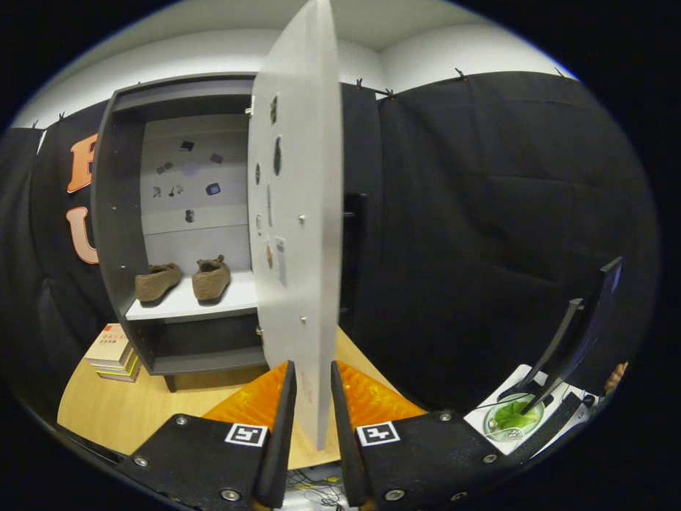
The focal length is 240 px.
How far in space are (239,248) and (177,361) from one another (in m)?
0.448

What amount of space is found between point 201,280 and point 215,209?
1.060ft

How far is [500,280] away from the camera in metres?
0.754

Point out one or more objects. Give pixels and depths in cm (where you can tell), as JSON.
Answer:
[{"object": "dark grey open shoe cabinet", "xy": [119, 212], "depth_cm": 37.7}, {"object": "light wooden worktop", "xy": [131, 409]}]

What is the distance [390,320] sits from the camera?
47.46 inches

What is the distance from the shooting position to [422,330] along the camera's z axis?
105.8 centimetres

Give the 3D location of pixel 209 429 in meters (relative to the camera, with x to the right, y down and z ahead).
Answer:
(-0.044, 0.071, 0.052)

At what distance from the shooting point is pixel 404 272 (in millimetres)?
1122

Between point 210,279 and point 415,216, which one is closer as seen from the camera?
point 210,279

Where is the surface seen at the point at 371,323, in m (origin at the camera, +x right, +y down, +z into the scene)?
(0.170, 0.410, 1.226)

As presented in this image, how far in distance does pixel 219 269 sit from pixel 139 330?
29.5 cm

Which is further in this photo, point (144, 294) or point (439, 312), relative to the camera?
point (439, 312)

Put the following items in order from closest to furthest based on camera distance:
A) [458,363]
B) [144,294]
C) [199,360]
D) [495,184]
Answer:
[144,294] < [199,360] < [495,184] < [458,363]

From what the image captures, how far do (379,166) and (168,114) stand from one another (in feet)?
2.984

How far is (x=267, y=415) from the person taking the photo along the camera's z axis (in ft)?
0.245

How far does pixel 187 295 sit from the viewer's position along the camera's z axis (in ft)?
1.622

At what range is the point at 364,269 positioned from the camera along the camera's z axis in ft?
3.634

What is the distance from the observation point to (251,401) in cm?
8.5
